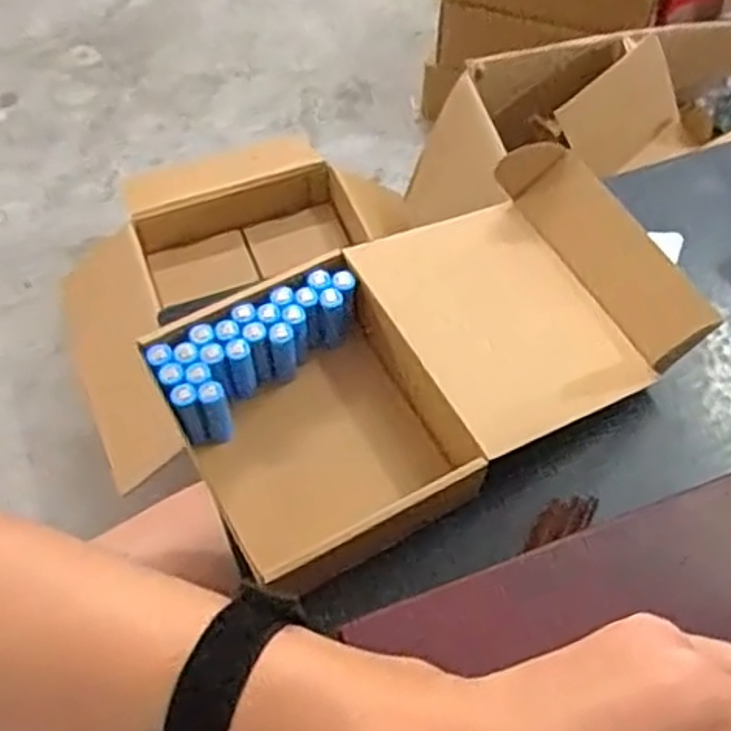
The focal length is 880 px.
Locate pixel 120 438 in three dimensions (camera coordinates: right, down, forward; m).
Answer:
(-0.354, 0.106, 1.316)

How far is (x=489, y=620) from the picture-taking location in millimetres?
361

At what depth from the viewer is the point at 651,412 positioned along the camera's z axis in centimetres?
54.5

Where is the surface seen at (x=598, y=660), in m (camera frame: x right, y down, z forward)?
(0.076, 0.096, 0.282)

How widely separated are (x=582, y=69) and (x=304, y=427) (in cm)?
79.6

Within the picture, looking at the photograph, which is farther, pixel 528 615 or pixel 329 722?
pixel 528 615

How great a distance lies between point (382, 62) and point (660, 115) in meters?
0.740

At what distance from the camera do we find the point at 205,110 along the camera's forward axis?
5.515 ft

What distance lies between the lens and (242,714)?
28.7 cm

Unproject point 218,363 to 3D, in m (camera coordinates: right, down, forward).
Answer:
(-0.082, -0.001, 0.507)

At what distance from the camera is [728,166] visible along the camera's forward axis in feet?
2.098

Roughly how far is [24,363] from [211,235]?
1.125ft

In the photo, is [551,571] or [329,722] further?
[551,571]

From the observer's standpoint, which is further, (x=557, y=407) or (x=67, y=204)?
(x=67, y=204)

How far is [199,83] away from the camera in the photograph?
171.6 cm

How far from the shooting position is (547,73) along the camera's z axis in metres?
1.126

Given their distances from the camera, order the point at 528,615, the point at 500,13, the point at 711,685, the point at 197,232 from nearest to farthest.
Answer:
the point at 711,685 < the point at 528,615 < the point at 197,232 < the point at 500,13

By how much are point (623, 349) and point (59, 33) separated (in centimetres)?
160.6

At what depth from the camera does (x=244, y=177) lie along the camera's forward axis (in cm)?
123.5

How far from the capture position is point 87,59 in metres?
1.746

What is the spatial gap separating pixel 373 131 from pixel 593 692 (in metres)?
1.493

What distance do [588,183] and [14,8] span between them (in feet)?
5.468

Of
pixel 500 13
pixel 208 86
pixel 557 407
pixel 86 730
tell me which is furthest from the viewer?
pixel 208 86
